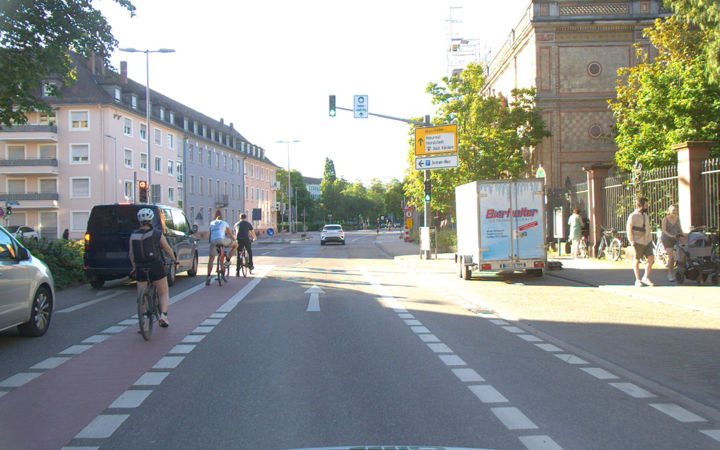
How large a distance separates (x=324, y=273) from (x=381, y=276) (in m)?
2.32

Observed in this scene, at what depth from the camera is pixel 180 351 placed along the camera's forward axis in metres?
7.48

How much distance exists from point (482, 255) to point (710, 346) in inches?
316

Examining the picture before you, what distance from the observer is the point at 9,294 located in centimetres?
716

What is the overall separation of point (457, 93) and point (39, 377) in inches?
981

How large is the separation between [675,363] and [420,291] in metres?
8.08

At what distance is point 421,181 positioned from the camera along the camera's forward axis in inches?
1121

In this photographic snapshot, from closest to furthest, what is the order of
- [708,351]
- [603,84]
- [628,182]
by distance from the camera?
[708,351] → [628,182] → [603,84]

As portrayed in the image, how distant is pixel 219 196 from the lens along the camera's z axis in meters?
78.4

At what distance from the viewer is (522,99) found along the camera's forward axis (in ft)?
87.5

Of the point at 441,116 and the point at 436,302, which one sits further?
the point at 441,116

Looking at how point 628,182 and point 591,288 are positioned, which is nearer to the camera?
point 591,288

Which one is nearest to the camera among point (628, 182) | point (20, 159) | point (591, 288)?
point (591, 288)

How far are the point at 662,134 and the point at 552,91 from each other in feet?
23.3

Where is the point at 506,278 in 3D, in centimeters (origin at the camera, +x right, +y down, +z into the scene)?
(391, 150, 1685)

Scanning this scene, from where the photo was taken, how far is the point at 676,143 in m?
18.5

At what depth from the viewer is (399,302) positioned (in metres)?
12.6

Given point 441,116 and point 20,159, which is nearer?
point 441,116

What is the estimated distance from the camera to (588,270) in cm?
1766

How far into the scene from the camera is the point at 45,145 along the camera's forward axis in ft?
166

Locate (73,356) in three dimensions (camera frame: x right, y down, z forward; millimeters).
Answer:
(-3444, 1516, 7123)

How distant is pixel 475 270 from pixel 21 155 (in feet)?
156

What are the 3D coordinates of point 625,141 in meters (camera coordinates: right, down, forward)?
(8.82, -2.57, 20.60)
